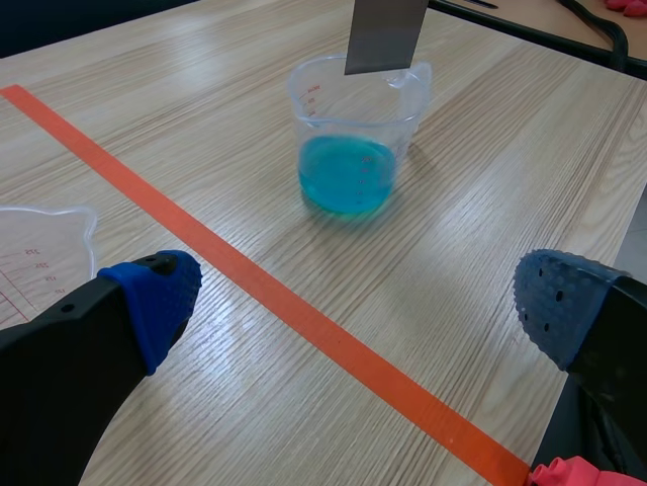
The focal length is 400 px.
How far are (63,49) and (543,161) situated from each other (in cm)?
53.6

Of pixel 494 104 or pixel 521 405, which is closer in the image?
pixel 521 405

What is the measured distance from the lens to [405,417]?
21.1cm

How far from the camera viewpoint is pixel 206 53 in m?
0.470

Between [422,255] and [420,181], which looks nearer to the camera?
[422,255]

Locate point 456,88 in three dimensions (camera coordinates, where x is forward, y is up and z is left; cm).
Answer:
(44.8, 18.4, -14.7)

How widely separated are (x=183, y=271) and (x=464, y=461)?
175mm

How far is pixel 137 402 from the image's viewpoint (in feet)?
0.677

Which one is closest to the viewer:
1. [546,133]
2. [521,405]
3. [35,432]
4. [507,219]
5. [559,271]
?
[35,432]

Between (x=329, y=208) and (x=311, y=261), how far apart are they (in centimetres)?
4.8

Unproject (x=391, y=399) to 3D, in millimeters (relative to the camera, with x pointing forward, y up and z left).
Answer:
(216, -81, -35)

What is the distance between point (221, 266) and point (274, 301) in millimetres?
45

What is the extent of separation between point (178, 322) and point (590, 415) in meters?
0.226

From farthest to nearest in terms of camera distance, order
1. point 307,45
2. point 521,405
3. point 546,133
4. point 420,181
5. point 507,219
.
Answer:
point 307,45 → point 546,133 → point 420,181 → point 507,219 → point 521,405

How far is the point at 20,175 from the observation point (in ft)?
1.024

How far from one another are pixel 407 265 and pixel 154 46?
1.370 ft

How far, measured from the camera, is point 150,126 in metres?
0.366

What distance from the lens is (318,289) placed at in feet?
0.855

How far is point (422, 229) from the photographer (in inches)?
11.88

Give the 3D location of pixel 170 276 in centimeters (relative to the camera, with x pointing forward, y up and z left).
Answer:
(9.6, -0.6, 3.8)

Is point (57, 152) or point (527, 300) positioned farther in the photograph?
point (57, 152)

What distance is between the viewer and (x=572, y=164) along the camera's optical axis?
1.211 feet

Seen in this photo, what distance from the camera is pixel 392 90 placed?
0.296 metres
